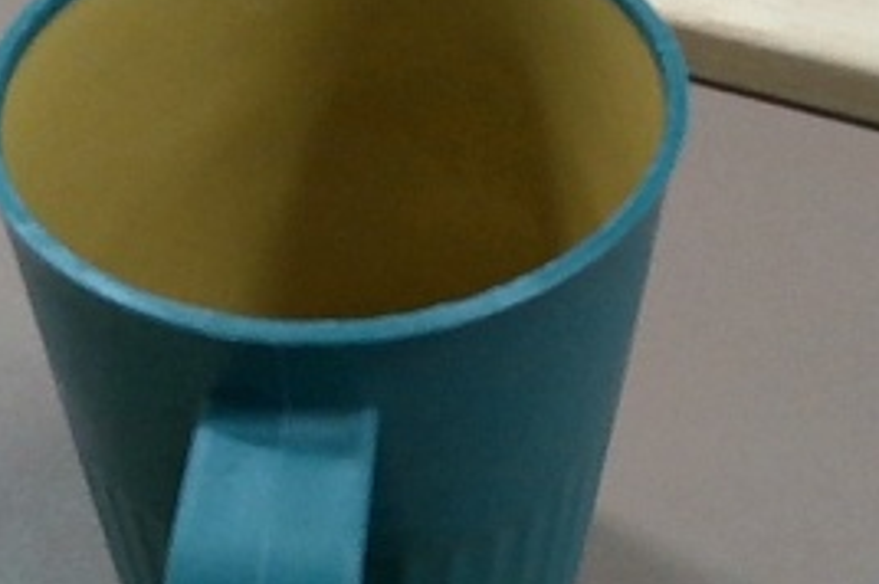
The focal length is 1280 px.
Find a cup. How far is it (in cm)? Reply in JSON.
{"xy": [329, 155], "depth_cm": 19.7}
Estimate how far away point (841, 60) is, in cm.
30.6
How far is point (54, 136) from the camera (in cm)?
16.1
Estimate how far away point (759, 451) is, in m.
0.244
